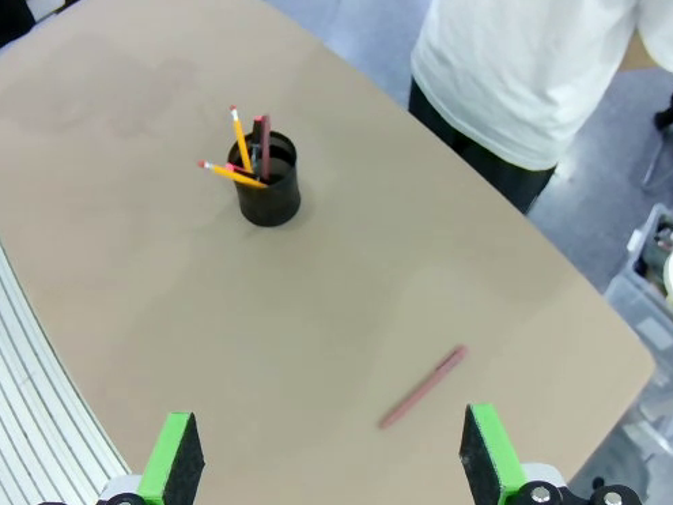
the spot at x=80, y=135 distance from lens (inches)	27.9
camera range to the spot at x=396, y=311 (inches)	23.5
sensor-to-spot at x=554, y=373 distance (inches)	22.2
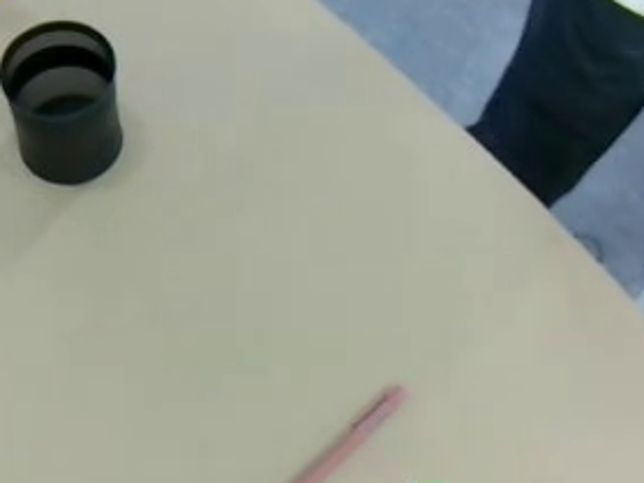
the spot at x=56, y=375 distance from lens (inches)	22.0
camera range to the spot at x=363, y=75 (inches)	27.6
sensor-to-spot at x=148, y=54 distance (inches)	26.7
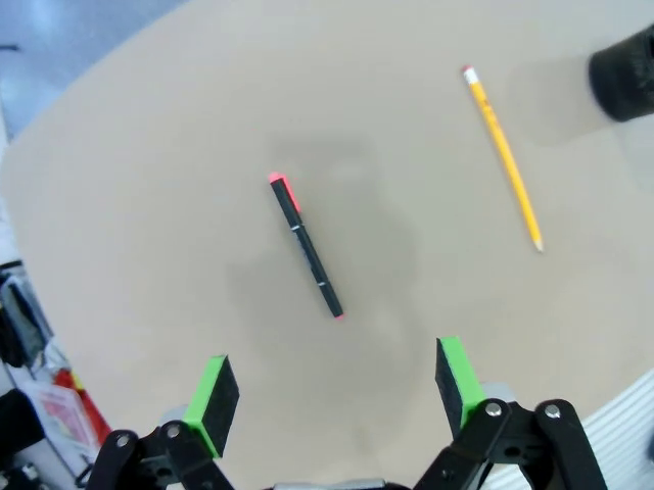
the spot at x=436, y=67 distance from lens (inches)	11.6
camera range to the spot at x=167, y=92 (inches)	12.0
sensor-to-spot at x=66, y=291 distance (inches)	13.3
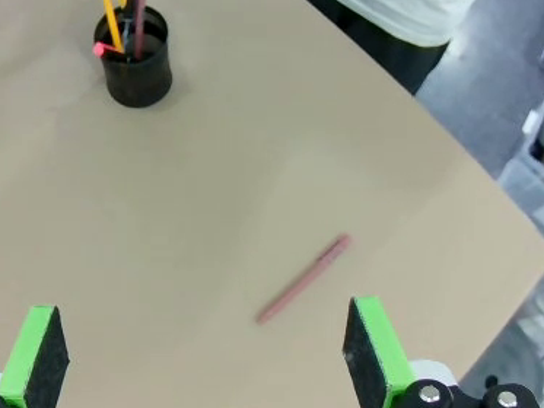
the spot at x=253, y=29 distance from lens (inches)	26.4
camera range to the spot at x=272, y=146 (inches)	24.6
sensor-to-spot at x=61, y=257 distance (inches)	21.8
